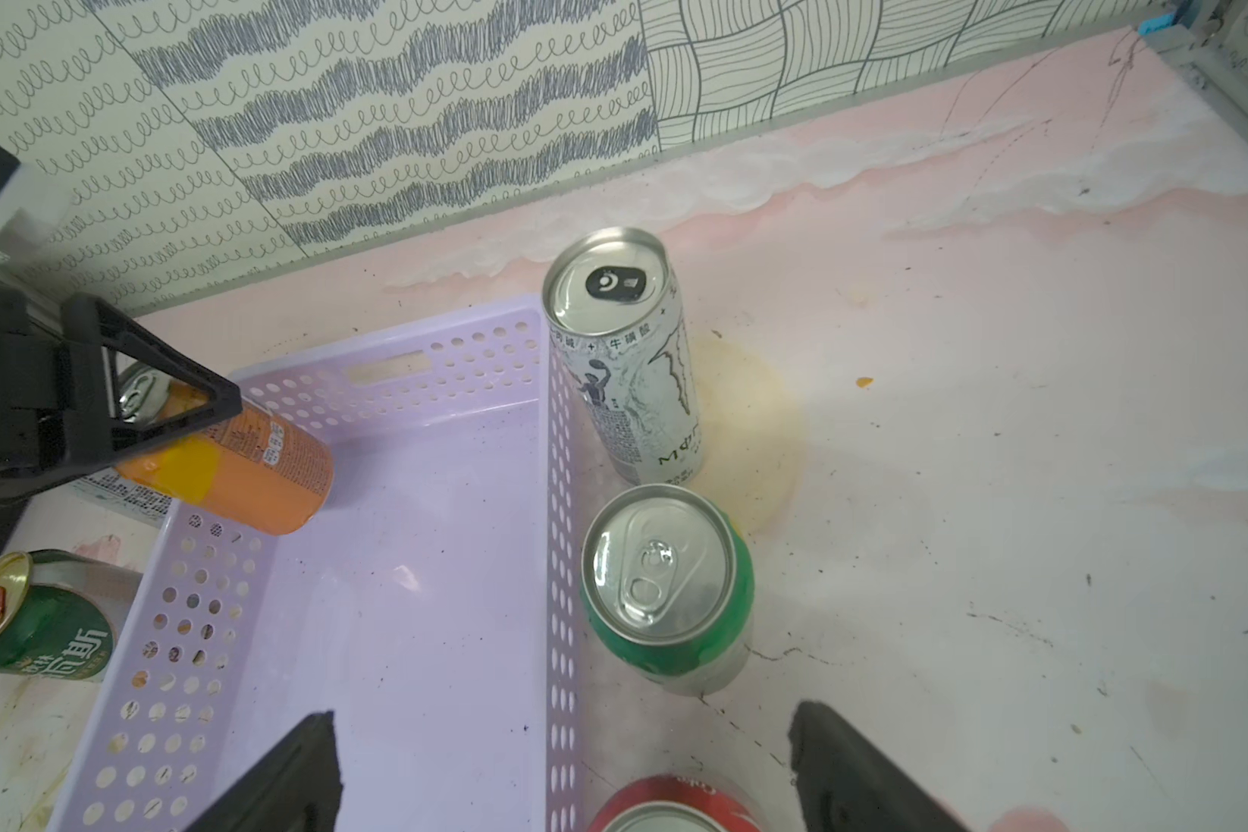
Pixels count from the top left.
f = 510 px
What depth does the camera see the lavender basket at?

roughly 33.0 centimeters

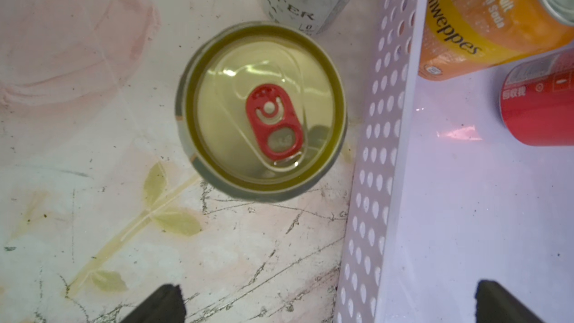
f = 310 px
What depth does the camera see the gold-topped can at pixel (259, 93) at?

roughly 10.4 centimeters

